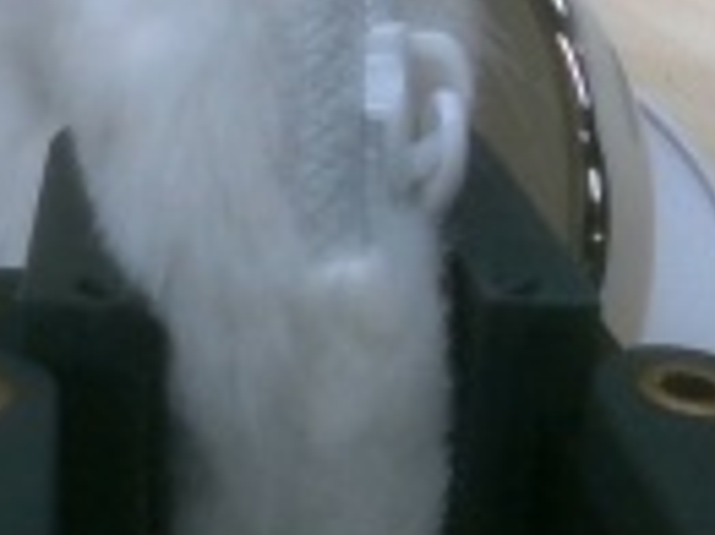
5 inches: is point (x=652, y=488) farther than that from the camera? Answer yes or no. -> no
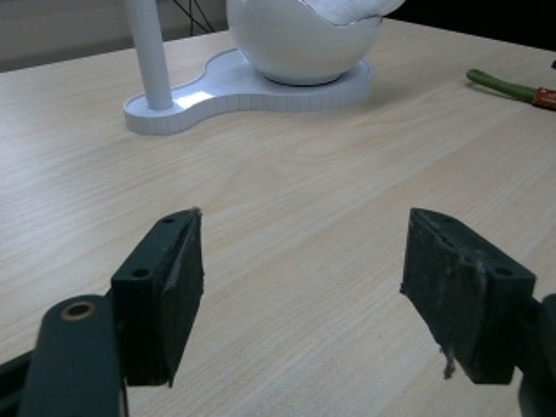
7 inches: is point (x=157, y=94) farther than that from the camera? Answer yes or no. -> yes
